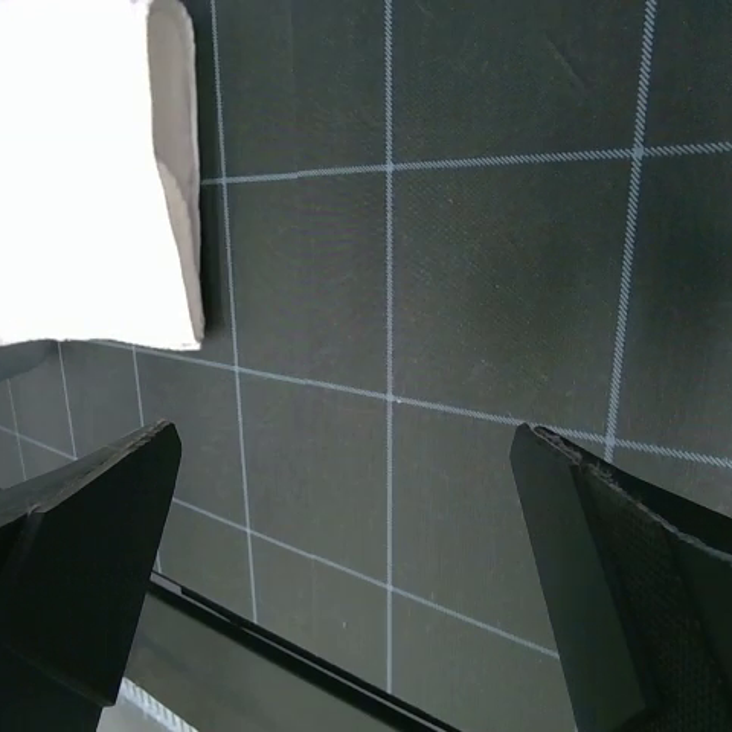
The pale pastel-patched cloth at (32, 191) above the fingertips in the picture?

Yes.

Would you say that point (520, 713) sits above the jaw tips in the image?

No.

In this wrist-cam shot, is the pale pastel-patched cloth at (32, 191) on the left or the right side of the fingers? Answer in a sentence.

With respect to the fingers, the pale pastel-patched cloth is located on the left.

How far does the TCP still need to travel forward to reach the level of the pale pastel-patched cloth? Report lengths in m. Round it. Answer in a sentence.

In the pointing direction, the distance still to close between the jaws and the pale pastel-patched cloth is 0.20 meters.

